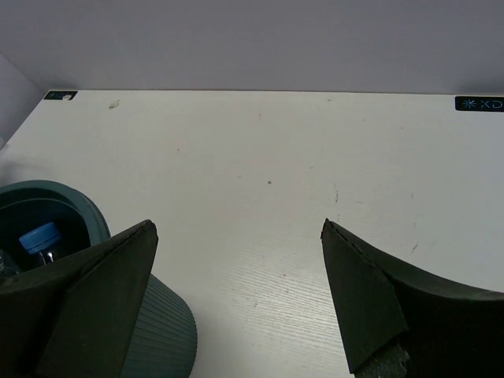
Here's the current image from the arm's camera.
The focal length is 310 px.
<question>Is the bottle at (41,243) positioned less than 43 cm from the arm's fingertips? Reply YES or NO.</question>
<answer>YES.</answer>
